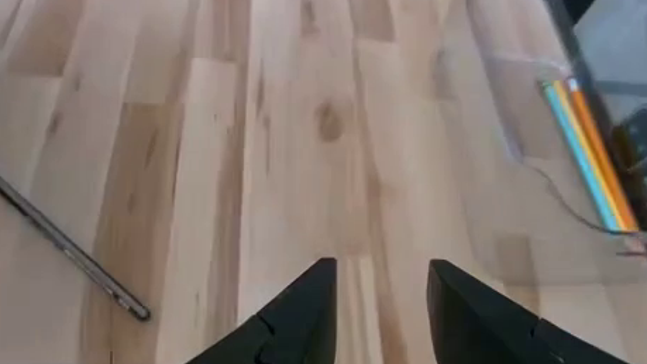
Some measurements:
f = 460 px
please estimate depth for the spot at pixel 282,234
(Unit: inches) 12.1
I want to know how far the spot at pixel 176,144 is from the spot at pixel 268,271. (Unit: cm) 11.4
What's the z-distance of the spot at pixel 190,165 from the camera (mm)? 322
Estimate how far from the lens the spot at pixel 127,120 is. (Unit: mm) 333
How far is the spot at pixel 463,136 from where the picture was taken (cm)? 37.7
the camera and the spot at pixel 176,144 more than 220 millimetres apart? yep
